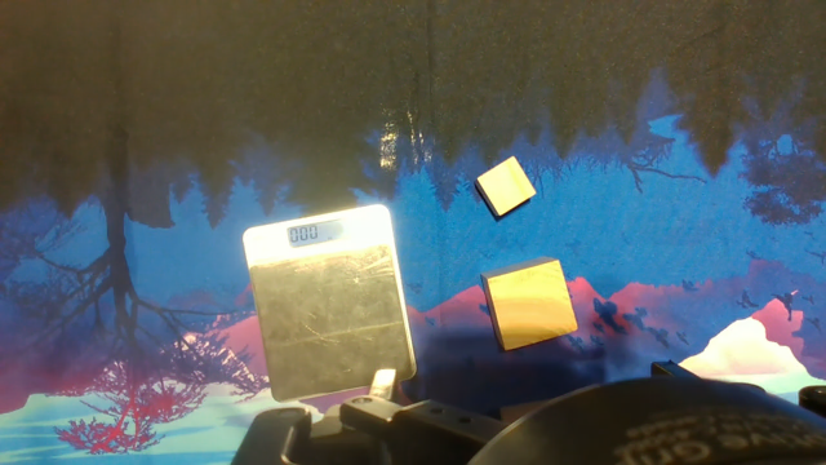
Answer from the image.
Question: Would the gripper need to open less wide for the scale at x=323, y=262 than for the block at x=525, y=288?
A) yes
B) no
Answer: B

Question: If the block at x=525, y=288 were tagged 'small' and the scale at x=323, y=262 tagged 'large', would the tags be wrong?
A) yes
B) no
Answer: B

